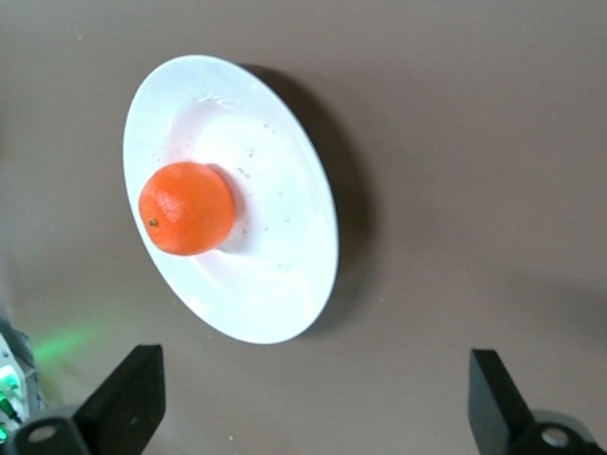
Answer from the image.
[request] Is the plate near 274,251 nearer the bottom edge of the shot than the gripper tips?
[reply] No.
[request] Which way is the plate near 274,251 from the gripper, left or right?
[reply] Confirmed: left.
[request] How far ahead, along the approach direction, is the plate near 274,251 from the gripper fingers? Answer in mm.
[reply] About 244 mm.
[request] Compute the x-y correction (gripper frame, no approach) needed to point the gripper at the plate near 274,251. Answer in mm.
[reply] Move the gripper 50 mm to the left and 32 mm down.
